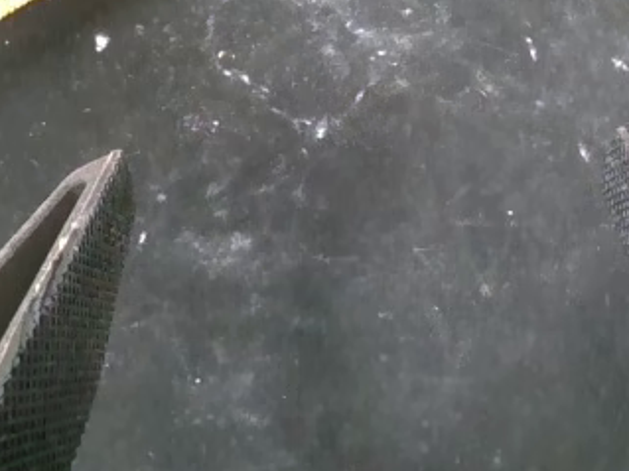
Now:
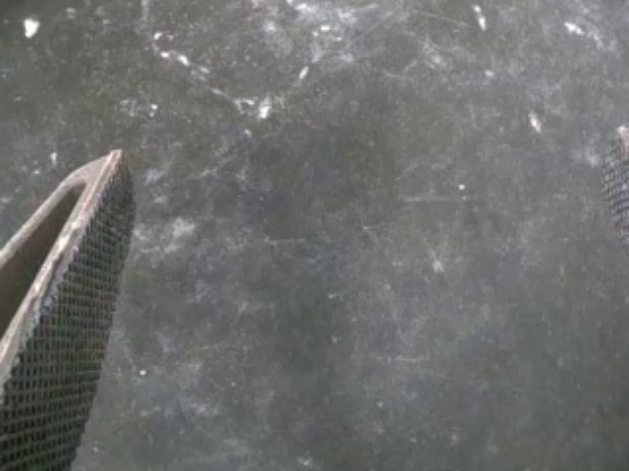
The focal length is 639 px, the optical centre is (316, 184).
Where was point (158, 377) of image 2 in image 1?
[212, 386]
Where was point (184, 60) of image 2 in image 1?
[246, 79]
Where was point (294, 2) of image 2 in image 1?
[352, 27]
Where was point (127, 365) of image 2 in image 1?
[183, 373]
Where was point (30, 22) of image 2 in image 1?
[101, 37]
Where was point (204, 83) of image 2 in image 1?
[264, 102]
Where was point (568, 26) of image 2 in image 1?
[615, 62]
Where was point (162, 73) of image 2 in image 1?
[225, 91]
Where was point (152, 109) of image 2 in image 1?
[214, 125]
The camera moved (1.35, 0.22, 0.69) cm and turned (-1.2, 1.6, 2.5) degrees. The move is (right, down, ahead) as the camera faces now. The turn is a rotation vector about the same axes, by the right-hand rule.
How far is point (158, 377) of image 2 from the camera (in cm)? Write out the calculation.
Match in image 1: (212, 386)
Lens distortion: small
Corrected for the turn = (212, 386) rotated by (1.2, -1.6, -2.5) degrees = (203, 377)
Parallax in x = 203 - 158 = 45 px
Pixels from centre = 203 - 316 = -113 px
Depth = (focal length * move right - pixels from centre * move ahead) / parallax = (639 * 1.35 - (-113) * 0.69) / 45 = (862.65 - (-77.97)) / 45 = 940.62 / 45 = 20.9 cm
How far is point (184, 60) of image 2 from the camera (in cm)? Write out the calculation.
Match in image 1: (246, 79)
Lens distortion: small
Corrected for the turn = (246, 79) rotated by (1.2, -1.6, -2.5) degrees = (223, 68)
Parallax in x = 223 - 184 = 39 px
Pixels from centre = 223 - 316 = -93 px
Depth = (focal length * move right - pixels from centre * move ahead) / parallax = (639 * 1.35 - (-93) * 0.69) / 39 = (862.65 - (-64.17)) / 39 = 926.82 / 39 = 23.8 cm
